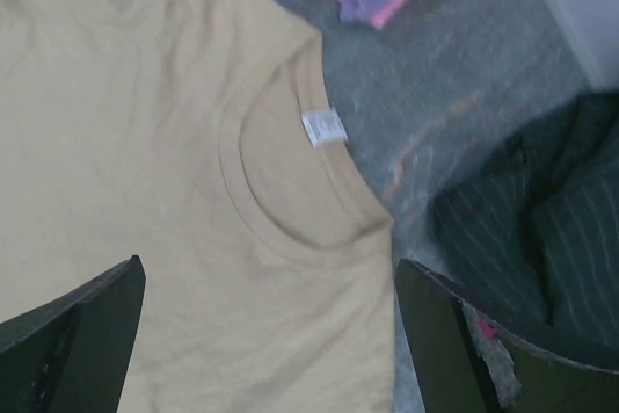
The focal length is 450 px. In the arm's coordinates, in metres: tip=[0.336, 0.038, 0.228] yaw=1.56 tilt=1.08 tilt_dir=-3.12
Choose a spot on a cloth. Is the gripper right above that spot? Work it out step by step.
Cloth: at (540, 234)
Where the gripper would land: (284, 292)
Offset right in the picture ~ 0.181 m
Offset up in the picture ~ 0.037 m
Picture right, in the arm's axes = (cos(yaw), sin(yaw)) = (cos(1.56), sin(1.56)) = (0.011, 1.000)
Picture up, in the arm's axes = (-sin(yaw), cos(yaw)) = (-1.000, 0.011)
Move = offset right * picture right + offset up * picture up = 0.181 * (0.011, 1.000) + 0.037 * (-1.000, 0.011) = (-0.035, 0.181) m
New position = tip + move = (0.336, 0.038) + (-0.035, 0.181) = (0.301, 0.219) m
Distance to move = sqrt((-0.035)**2 + 0.181**2) = 0.184 m
Lined up (within 0.02 m)? 0.184 >= 0.02, so no
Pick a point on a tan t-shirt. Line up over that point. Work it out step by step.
Tan t-shirt: at (103, 116)
Where the gripper would land: (284, 292)
Offset right in the picture ~ -0.151 m
Offset up in the picture ~ 0.144 m
Picture right, in the arm's axes = (cos(yaw), sin(yaw)) = (cos(1.56), sin(1.56)) = (0.011, 1.000)
Picture up, in the arm's axes = (-sin(yaw), cos(yaw)) = (-1.000, 0.011)
Move = offset right * picture right + offset up * picture up = -0.151 * (0.011, 1.000) + 0.144 * (-1.000, 0.011) = (-0.146, -0.149) m
New position = tip + move = (0.336, 0.038) + (-0.146, -0.149) = (0.190, -0.111) m
Distance to move = sqrt((-0.146)**2 + (-0.149)**2) = 0.209 m
Lined up before moving (within 0.02 m)? 0.209 >= 0.02, so no
